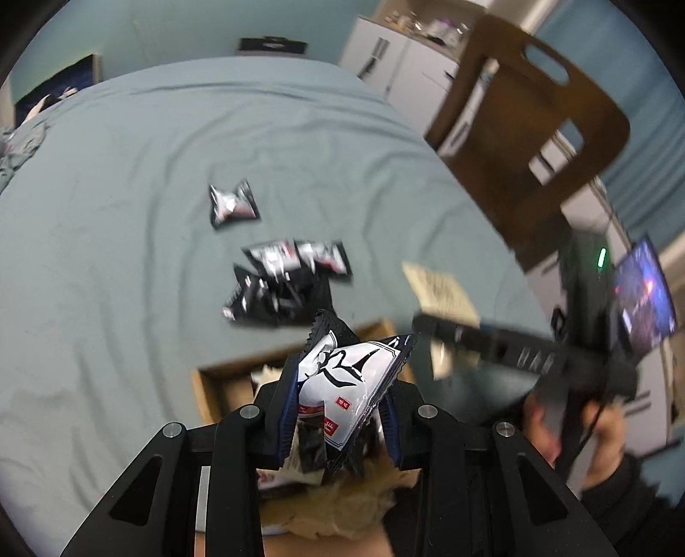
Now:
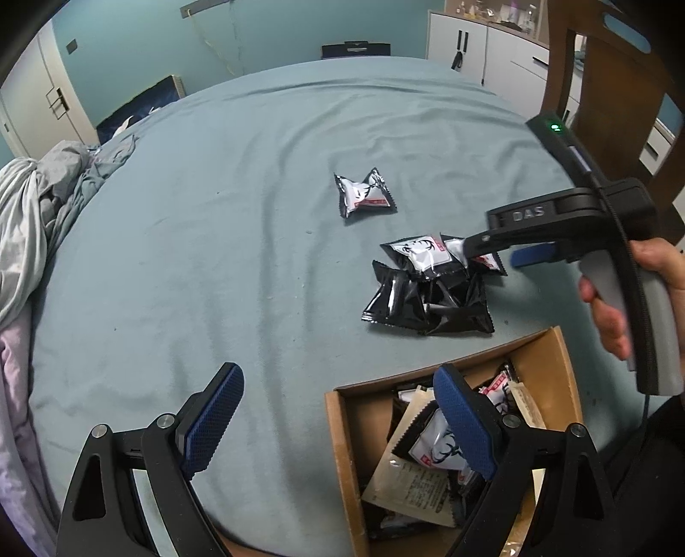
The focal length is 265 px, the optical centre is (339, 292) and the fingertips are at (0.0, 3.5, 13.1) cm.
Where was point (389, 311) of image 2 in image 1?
[244, 310]
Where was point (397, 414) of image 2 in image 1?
[255, 392]
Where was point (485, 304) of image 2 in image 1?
[330, 300]
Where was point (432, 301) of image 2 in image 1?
[282, 299]
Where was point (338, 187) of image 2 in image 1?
[210, 196]
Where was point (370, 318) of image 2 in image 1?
[230, 314]
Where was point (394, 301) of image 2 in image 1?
[248, 300]
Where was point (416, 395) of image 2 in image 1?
[264, 375]
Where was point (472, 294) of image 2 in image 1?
[317, 292]
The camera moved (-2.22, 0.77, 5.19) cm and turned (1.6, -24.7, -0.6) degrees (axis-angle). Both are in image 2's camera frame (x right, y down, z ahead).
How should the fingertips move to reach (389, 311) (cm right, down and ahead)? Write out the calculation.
In image 1: (244, 310)
Lens distortion: too large to triangulate
Depth ≈ 21.2 cm
Right of the camera = (x - centre x) * depth / focal length = (389 - 339) * 21.2 / 265 = 4.0 cm
Down from the camera = (y - centre y) * depth / focal length = (311 - 292) * 21.2 / 265 = 1.5 cm
Offset = (right, down, depth) - fingertips = (4.0, 1.5, 21.2) - (0.0, 3.5, 13.1) = (4.0, -2.0, 8.1) cm
Between the fingers? no
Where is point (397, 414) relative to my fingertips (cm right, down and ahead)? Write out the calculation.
In image 1: (255, 392)
Lens distortion: too large to triangulate
Depth ≈ 18.4 cm
Right of the camera ≈ 4.4 cm
Down from the camera ≈ 9.3 cm
Offset = (right, down, depth) - fingertips = (4.4, 9.3, 18.4) - (0.0, 3.5, 13.1) = (4.4, 5.8, 5.3) cm
Between the fingers? no
